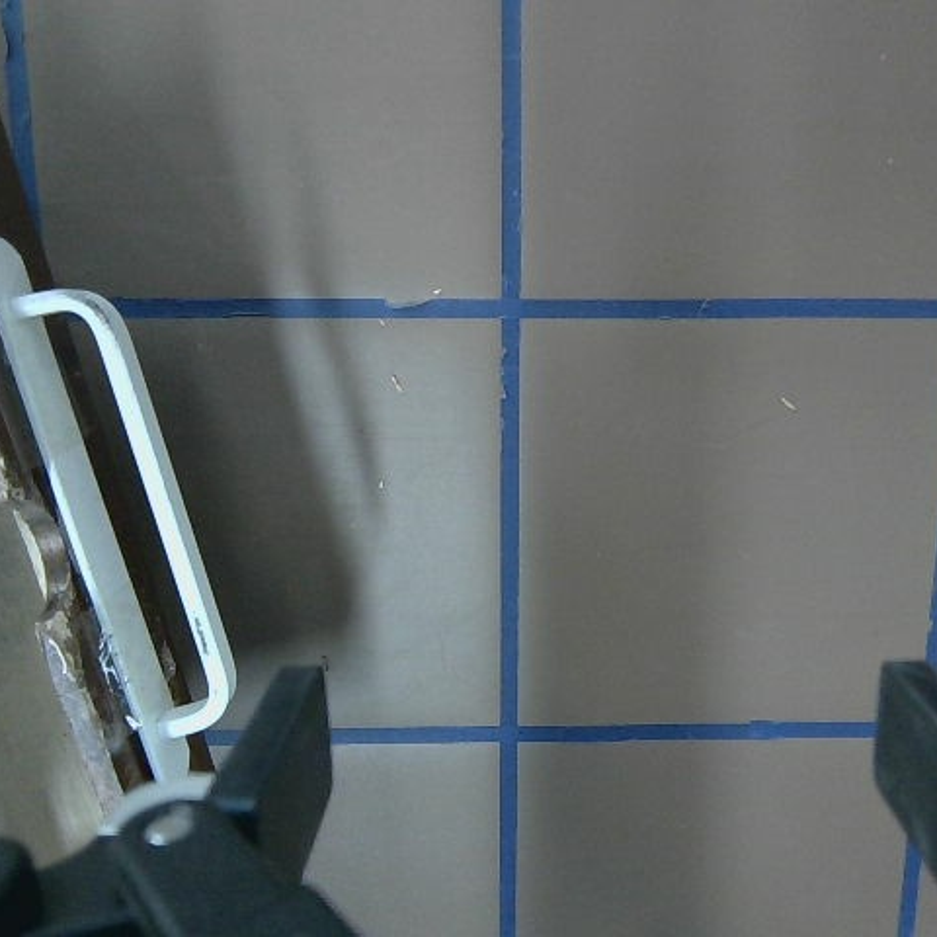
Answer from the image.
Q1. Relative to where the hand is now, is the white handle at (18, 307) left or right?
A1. Left

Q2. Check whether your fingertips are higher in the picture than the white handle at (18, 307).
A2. No

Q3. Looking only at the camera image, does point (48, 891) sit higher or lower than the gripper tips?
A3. Lower

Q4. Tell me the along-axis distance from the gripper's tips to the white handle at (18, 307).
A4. 15.7 centimeters

